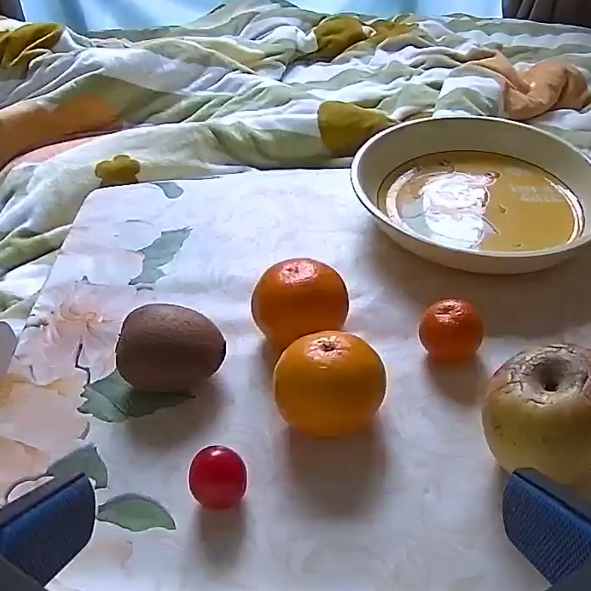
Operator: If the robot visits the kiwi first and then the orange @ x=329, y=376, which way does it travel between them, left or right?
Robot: right
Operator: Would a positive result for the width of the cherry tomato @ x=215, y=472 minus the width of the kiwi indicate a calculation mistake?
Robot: yes
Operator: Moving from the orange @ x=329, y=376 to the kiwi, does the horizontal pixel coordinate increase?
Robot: no
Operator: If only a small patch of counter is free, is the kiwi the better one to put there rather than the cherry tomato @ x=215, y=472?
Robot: no
